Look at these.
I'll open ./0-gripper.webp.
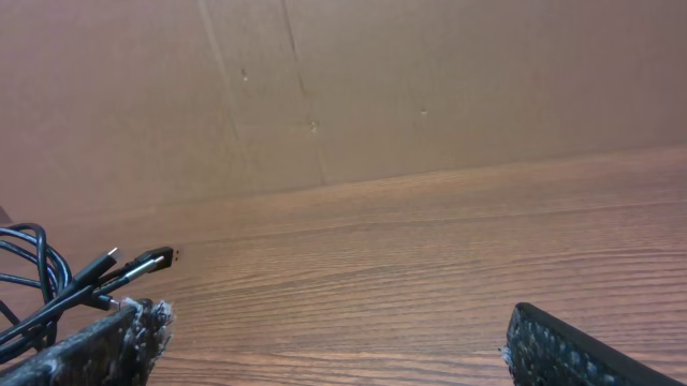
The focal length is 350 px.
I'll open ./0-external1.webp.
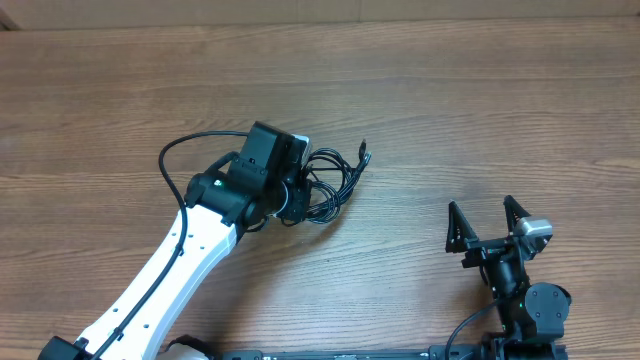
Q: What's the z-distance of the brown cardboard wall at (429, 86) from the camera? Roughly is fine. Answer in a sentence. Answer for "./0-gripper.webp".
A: Judging by eye, the brown cardboard wall at (429, 86) is 0.56 metres from the camera.
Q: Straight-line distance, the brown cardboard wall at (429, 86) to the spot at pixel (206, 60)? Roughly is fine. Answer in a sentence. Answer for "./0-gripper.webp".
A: A string stretched from the brown cardboard wall at (429, 86) to the spot at pixel (206, 60) would measure 0.38 metres.
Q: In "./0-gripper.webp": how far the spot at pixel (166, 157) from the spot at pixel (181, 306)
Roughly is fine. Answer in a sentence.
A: The spot at pixel (181, 306) lies at a distance from the spot at pixel (166, 157) of about 0.38 metres.
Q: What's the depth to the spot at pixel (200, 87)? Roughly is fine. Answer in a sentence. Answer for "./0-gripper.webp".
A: The z-distance from the camera to the spot at pixel (200, 87) is 0.63 metres.
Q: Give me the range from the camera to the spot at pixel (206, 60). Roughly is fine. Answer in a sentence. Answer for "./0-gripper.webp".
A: Measured from the camera, the spot at pixel (206, 60) is 0.60 metres away.
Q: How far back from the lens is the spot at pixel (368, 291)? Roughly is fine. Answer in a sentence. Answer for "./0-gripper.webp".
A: Judging by eye, the spot at pixel (368, 291) is 0.38 metres from the camera.
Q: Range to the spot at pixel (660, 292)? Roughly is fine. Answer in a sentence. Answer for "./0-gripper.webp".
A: The spot at pixel (660, 292) appears at a camera distance of 0.30 metres.
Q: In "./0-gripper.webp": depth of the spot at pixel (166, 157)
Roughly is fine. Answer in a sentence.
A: From where the picture was taken, the spot at pixel (166, 157) is about 0.70 metres away.
